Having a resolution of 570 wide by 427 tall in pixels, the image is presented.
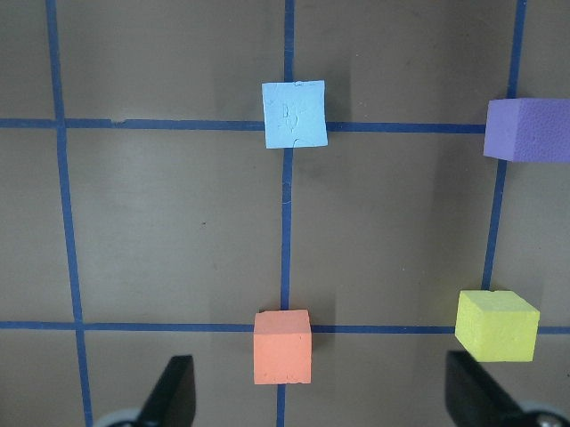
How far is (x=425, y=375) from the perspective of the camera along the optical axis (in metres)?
0.513

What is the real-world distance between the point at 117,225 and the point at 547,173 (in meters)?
0.486

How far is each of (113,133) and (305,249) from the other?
0.246m

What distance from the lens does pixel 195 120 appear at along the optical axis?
0.445 m

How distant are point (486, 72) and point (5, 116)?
1.687 ft

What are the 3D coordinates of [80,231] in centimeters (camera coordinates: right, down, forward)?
(-23.4, 2.1, 46.9)

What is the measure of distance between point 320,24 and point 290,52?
40mm

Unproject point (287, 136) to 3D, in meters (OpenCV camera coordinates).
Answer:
(0.000, -0.074, 0.395)

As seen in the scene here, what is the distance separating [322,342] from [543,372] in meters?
0.281

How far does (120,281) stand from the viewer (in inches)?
19.00

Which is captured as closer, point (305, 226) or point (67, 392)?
point (305, 226)

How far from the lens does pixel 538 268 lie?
485mm

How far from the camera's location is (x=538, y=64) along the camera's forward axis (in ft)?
1.431

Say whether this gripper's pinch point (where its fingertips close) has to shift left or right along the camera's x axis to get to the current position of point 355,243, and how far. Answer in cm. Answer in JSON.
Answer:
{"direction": "right", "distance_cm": 6.7}

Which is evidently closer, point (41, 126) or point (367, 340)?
point (41, 126)

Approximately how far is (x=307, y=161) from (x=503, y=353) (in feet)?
0.957

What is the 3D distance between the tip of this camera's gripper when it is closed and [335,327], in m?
0.350

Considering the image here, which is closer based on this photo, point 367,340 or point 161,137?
point 161,137

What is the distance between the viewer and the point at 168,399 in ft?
0.382

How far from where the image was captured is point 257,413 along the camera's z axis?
522 mm

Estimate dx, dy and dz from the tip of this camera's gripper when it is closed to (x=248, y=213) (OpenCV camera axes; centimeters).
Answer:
(-5.5, -5.7, 30.7)

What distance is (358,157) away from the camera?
455 mm

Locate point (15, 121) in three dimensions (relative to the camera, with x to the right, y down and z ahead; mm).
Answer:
(-291, -99, 442)

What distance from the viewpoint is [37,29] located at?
1.385 ft

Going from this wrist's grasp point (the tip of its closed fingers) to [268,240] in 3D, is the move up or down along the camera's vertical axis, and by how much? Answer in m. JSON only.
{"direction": "up", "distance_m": 0.027}
